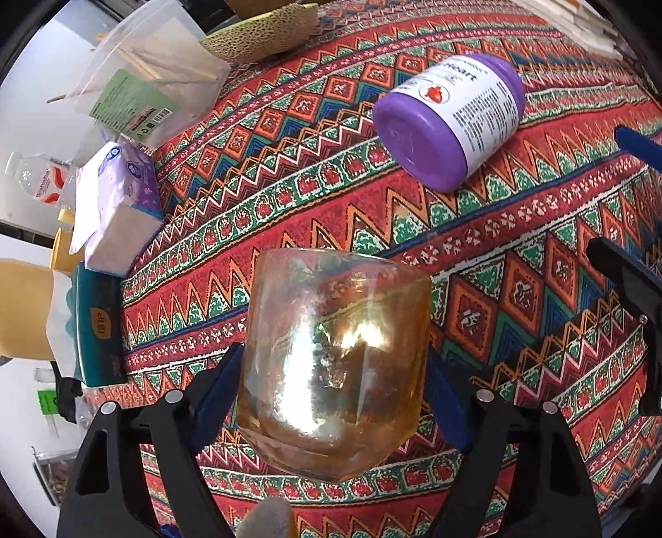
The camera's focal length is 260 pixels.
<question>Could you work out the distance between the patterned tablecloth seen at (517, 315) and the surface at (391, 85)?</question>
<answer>~0.20 m</answer>
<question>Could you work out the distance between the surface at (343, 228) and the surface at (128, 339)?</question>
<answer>~0.27 m</answer>
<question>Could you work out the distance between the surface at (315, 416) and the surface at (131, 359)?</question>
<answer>~0.26 m</answer>
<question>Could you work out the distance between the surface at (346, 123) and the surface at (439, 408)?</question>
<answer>~0.19 m</answer>
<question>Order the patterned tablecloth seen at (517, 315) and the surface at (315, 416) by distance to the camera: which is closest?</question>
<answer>The surface at (315, 416)</answer>
